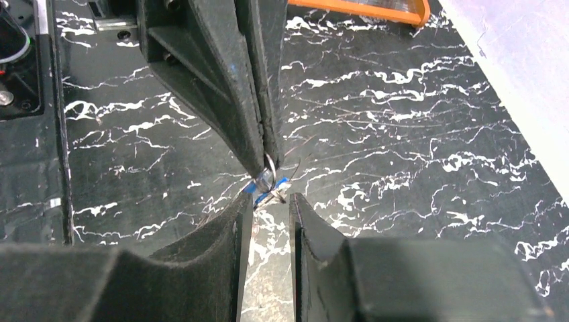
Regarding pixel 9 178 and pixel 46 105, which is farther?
pixel 46 105

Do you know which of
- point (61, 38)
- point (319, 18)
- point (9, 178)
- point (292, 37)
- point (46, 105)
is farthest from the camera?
point (319, 18)

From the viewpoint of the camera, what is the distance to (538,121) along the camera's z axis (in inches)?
20.05

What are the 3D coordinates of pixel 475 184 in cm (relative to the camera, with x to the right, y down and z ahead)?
(29.8, 3.1, 45.1)

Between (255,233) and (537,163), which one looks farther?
(537,163)

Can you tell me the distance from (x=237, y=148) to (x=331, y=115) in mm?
325

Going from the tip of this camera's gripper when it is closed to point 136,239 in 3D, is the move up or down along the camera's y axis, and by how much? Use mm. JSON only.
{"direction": "down", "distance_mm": 66}

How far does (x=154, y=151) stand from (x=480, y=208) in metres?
0.471

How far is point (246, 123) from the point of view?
0.392 ft

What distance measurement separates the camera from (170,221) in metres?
0.334

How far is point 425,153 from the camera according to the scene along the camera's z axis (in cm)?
45.2

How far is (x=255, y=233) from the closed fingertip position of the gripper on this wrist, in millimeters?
213

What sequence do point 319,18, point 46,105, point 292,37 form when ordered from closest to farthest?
point 46,105 → point 292,37 → point 319,18

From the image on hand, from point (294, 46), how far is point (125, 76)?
0.845ft

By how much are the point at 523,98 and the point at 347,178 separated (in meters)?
0.393

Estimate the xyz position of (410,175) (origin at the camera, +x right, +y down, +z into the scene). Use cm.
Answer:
(18.6, 1.7, 43.0)

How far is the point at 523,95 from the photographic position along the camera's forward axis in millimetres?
524

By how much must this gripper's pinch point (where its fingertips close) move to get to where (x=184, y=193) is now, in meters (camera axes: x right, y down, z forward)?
(-0.113, 0.018, 0.200)

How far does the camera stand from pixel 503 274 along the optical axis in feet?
0.103

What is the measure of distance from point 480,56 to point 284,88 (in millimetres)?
423

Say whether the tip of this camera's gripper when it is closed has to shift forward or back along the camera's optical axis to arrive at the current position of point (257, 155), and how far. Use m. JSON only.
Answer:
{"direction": "back", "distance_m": 0.022}

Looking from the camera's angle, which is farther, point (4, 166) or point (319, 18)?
point (319, 18)

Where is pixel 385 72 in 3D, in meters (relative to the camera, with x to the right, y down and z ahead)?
(0.173, -0.158, 0.499)

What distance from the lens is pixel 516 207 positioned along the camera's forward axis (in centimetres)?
45.2

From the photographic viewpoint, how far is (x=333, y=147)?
42.0 cm

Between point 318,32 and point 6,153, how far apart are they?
464 millimetres

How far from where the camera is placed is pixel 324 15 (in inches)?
20.46
